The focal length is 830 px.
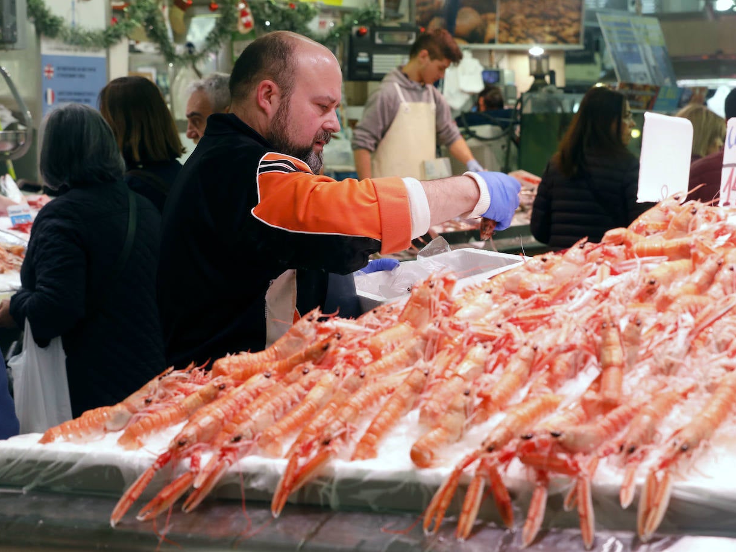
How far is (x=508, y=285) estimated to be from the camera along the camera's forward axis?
1.84 meters

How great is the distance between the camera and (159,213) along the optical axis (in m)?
3.32

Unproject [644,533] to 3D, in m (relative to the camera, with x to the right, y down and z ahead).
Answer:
(0.35, 0.33, 1.06)

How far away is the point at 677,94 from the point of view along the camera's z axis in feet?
18.9

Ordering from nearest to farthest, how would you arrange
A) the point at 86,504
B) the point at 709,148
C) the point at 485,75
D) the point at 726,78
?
1. the point at 86,504
2. the point at 709,148
3. the point at 726,78
4. the point at 485,75

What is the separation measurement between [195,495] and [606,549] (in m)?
0.59

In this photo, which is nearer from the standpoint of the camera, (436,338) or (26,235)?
(436,338)

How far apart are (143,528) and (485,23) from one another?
7.53m

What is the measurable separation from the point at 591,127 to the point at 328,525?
3.41 m

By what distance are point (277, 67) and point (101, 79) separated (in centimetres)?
475

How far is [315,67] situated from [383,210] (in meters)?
0.56

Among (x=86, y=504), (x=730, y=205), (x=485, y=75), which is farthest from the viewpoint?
(x=485, y=75)

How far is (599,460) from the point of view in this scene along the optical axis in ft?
3.67

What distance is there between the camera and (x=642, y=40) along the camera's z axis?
5.82m

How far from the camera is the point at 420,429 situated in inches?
51.4

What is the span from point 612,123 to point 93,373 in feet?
8.92

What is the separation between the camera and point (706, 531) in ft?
3.57

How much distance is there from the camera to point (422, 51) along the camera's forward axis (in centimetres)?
554

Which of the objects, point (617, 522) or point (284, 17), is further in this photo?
point (284, 17)

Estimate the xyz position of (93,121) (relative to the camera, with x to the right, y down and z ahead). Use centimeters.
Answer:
(-102, -57, 310)

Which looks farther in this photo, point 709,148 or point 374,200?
point 709,148

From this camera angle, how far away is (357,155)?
5.74 metres

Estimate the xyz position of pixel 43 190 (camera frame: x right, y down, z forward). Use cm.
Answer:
(-225, -59, 581)
